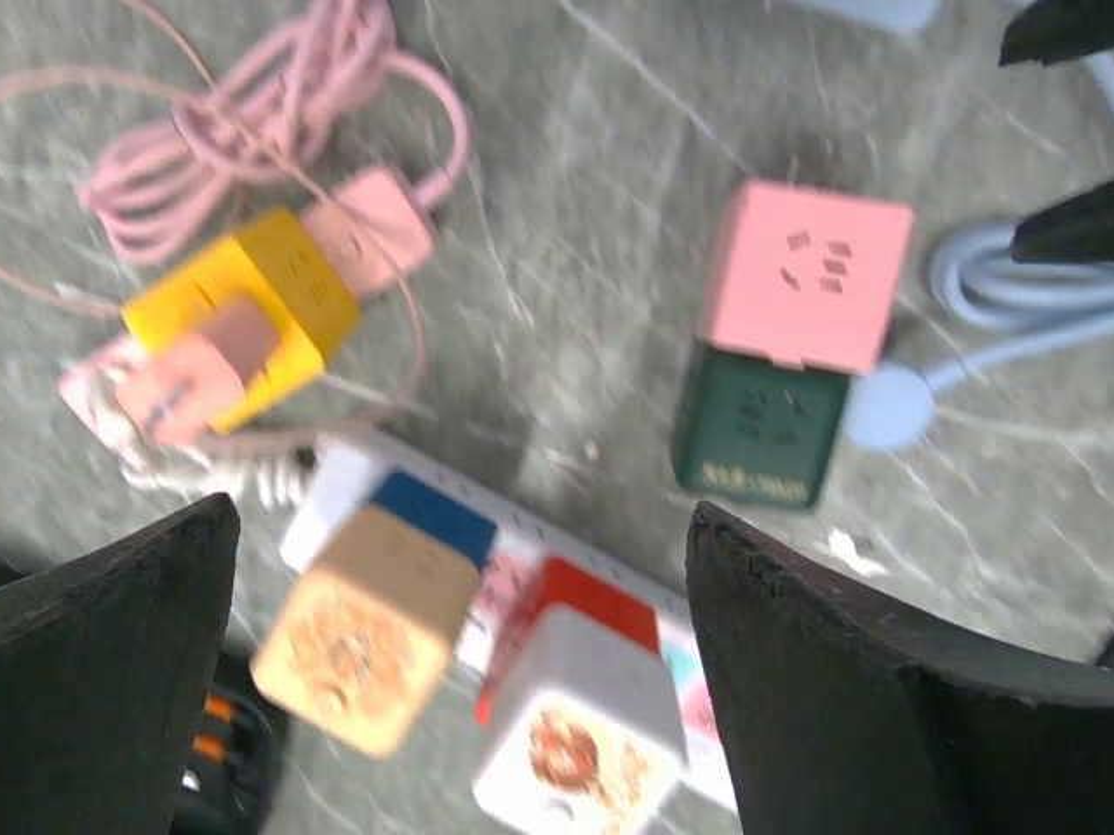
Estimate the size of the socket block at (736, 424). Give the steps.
True size: about 5.9 cm
Edge pixels: (679, 411), (833, 448)
Apparent size = sqrt((833 - 679)^2 + (448 - 411)^2) = 158 px
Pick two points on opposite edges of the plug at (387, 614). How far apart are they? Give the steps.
True size: about 5.3 cm
Edge pixels: (306, 569), (452, 650)
Apparent size = sqrt((452 - 306)^2 + (650 - 569)^2) = 167 px
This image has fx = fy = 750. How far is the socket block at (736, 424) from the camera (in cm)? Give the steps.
Depth = focal length * true size / apparent size = 750 * 5.9 / 158 = 28.0 cm
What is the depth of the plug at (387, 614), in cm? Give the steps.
Depth = focal length * true size / apparent size = 750 * 5.3 / 167 = 23.8 cm
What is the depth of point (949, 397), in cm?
32.9
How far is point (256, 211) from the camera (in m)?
0.358
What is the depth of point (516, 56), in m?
0.318
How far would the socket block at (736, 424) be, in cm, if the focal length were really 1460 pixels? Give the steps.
Depth = focal length * true size / apparent size = 1460 * 5.9 / 158 = 54.5 cm
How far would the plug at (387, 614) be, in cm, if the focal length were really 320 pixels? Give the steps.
Depth = focal length * true size / apparent size = 320 * 5.3 / 167 = 10.2 cm
